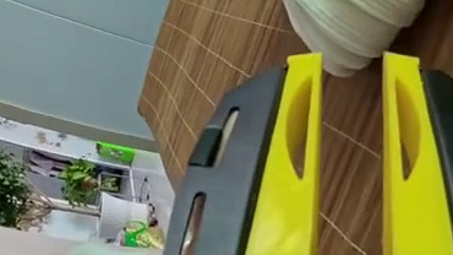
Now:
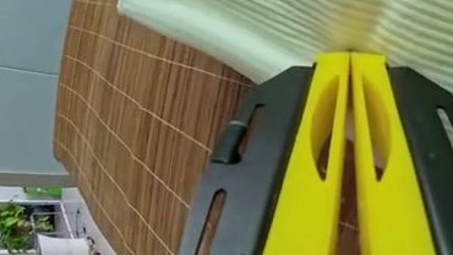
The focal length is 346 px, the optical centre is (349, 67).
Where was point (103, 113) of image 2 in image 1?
[194, 72]
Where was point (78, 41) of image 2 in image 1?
[180, 10]
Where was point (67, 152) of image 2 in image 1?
[152, 108]
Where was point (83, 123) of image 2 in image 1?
[173, 81]
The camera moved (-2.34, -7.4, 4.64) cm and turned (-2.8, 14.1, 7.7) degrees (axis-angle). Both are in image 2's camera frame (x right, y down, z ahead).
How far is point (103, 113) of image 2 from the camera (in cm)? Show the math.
Match in image 1: (194, 72)
Lens distortion: too large to triangulate
Estimated depth: about 76.9 cm
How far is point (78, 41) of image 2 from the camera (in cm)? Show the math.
Match in image 1: (180, 10)
Lens distortion: too large to triangulate
Estimated depth: about 97.7 cm
